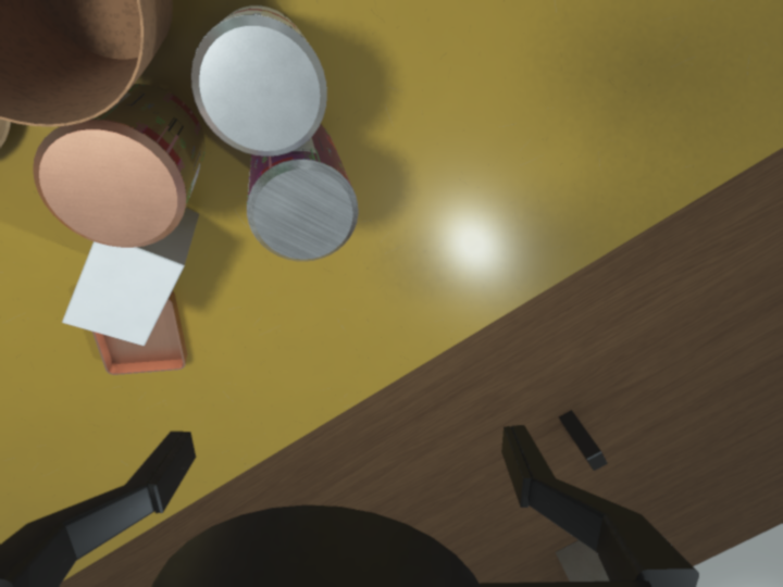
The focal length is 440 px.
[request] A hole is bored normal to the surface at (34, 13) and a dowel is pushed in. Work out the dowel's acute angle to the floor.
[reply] 5°
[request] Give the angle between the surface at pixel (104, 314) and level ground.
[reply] 0°
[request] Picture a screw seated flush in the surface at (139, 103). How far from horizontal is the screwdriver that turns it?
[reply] 0°
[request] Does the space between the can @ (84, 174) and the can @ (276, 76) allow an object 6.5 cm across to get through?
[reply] no
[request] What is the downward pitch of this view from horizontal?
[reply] 53°
